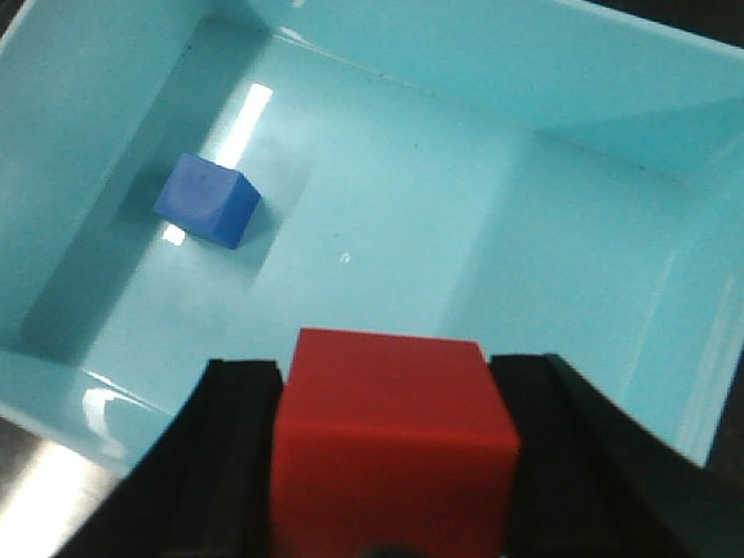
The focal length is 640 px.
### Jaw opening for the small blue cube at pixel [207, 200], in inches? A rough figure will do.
2

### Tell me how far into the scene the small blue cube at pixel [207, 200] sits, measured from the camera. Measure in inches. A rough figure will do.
13

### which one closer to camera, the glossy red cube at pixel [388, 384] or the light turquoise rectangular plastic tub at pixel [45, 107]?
glossy red cube

